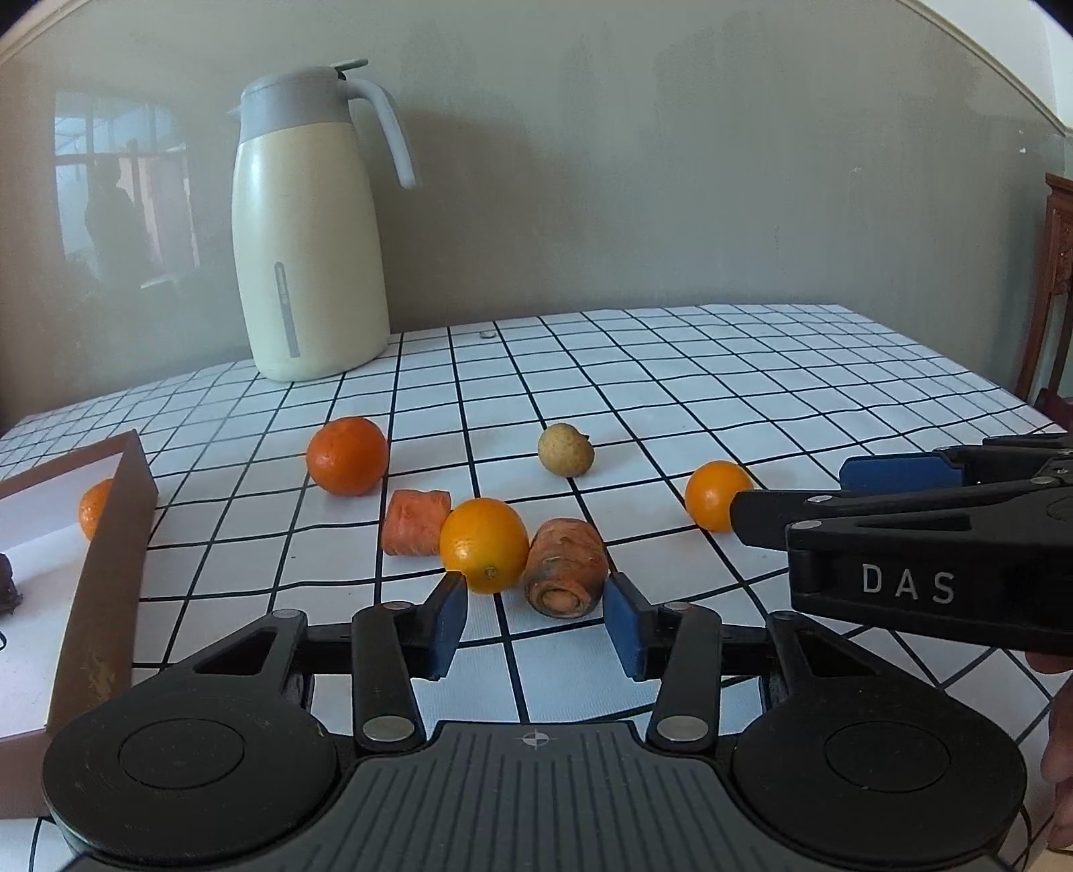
**Question:** narrower than 1 centimeter, the beige round fruit? Answer yes or no.
**Answer:** No

**Question:** How far from the camera would you say the beige round fruit is?
**Answer:** The beige round fruit sits about 24.6 centimeters away.

**Question:** Determine the distance from the beige round fruit near (564, 449) to the cream thermos jug near (303, 219).
**Answer:** 28.5 centimeters

**Question:** What's the z-distance of the cream thermos jug from the camera?
**Answer:** I'd say 33.2 centimeters.

